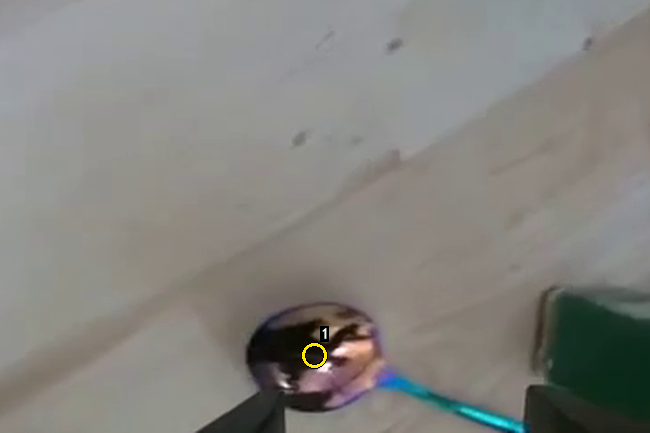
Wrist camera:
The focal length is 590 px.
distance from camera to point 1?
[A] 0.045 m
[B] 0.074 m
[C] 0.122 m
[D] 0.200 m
[D]
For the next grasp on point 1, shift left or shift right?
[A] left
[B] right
[A]
